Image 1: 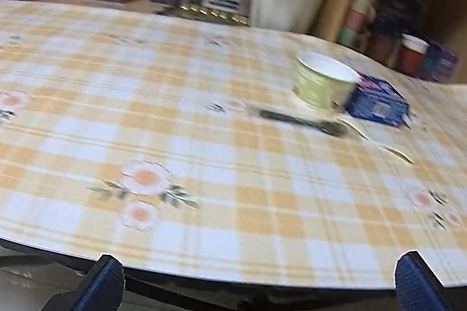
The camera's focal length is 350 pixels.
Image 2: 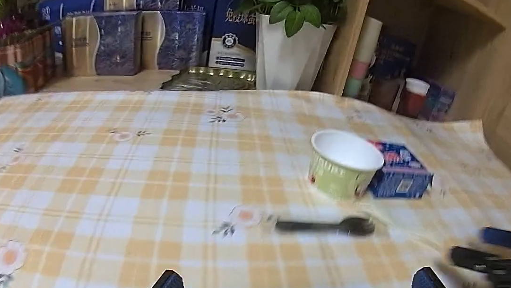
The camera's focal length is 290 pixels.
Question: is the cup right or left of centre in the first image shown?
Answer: right

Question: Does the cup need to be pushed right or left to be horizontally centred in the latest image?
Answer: left

